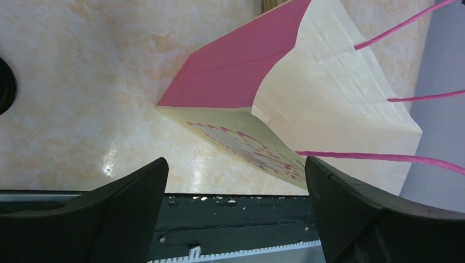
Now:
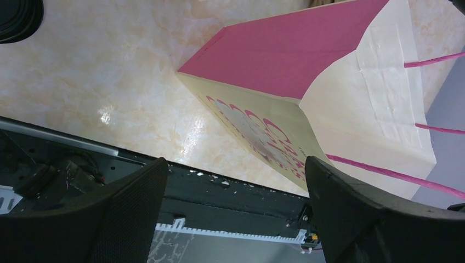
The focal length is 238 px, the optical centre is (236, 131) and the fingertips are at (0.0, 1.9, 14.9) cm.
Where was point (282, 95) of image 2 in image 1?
[237, 106]
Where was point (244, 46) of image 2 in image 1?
[206, 67]
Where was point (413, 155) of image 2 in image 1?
[398, 129]
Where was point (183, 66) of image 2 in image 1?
[161, 99]
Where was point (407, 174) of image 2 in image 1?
[395, 153]
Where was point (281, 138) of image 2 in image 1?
[259, 146]
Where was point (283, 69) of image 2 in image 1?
[237, 81]
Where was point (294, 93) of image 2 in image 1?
[246, 102]
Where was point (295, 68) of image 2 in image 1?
[247, 78]
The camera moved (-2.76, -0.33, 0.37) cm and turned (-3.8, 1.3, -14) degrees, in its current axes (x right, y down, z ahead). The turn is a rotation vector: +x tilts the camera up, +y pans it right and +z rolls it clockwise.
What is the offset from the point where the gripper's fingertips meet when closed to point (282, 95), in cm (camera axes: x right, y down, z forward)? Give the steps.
In image 1: (237, 106)
Lens distortion: small
Corrected for the turn = (237, 106) rotated by (3.8, -1.3, 14) degrees = (240, 90)
Parallax in x = 240 - 282 = -42 px
Pixels from centre = 240 - 236 = 4 px
Depth = (focal length * move right - pixels from centre * move ahead) / parallax = (238 * (-2.76) - 4 * 0.37) / (-42) = (-656.88 - 1.48) / (-42) = -658.36 / (-42) = 15.7 cm
Right of the camera = (x - centre x) * depth / focal length = (282 - 236) * 15.7 / 238 = 3.0 cm
Down from the camera = (y - centre y) * depth / focal length = (95 - 131) * 15.7 / 238 = -2.4 cm
Offset = (right, down, depth) - fingertips = (3.0, -2.4, 15.7) - (0.0, 1.9, 14.9) = (3.0, -4.3, 0.8) cm
If I closed now, would that point be between the fingertips? no
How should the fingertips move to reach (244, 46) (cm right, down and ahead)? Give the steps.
In image 1: (206, 67)
Lens distortion: small
Corrected for the turn = (206, 67) rotated by (3.8, -1.3, 14) degrees = (219, 44)
Parallax in x = 219 - 244 = -25 px
Pixels from centre = 219 - 236 = -17 px
Depth = (focal length * move right - pixels from centre * move ahead) / parallax = (238 * (-2.76) - (-17) * 0.37) / (-25) = (-656.88 - (-6.29)) / (-25) = -650.59 / (-25) = 26.0 cm
Right of the camera = (x - centre x) * depth / focal length = (244 - 236) * 26.0 / 238 = 0.9 cm
Down from the camera = (y - centre y) * depth / focal length = (46 - 131) * 26.0 / 238 = -9.3 cm
Offset = (right, down, depth) - fingertips = (0.9, -9.3, 26.0) - (0.0, 1.9, 14.9) = (0.9, -11.2, 11.1) cm
If I closed now, would that point be between the fingertips? no
